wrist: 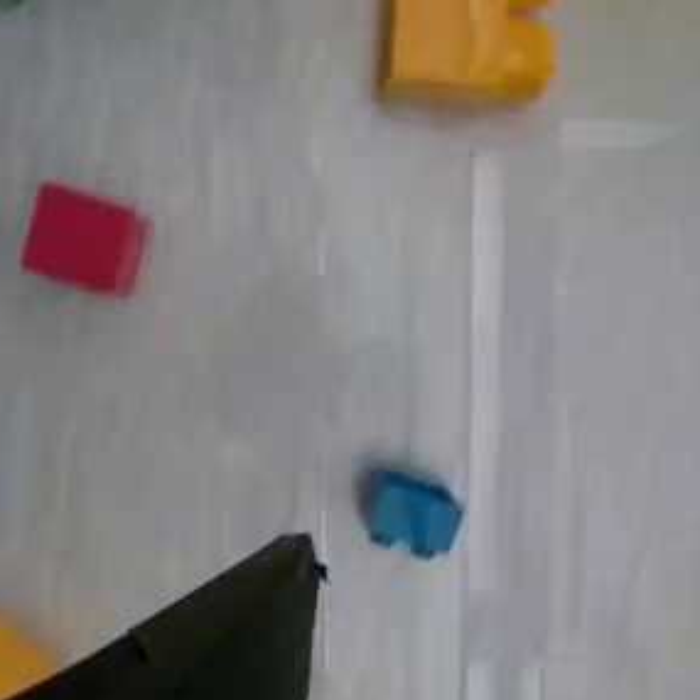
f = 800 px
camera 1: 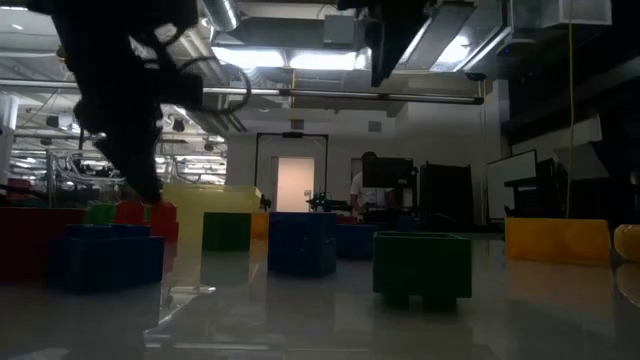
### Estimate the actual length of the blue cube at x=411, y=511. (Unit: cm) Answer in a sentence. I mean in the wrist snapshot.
The overall length of the blue cube at x=411, y=511 works out to 3.4 cm.

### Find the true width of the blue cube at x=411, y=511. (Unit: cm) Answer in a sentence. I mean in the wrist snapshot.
The estimated width of the blue cube at x=411, y=511 is 2.3 cm.

